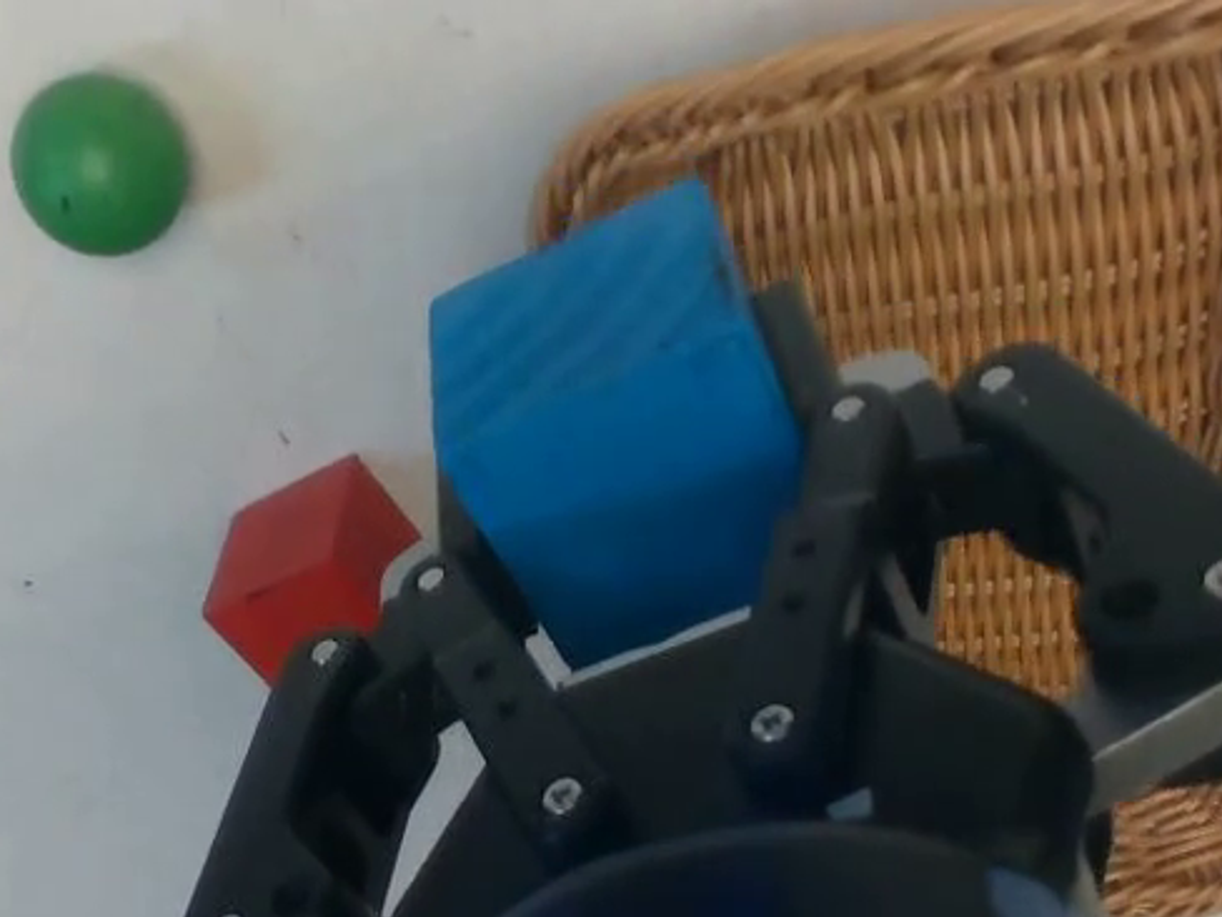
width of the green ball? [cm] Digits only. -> 4
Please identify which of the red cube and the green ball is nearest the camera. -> green ball
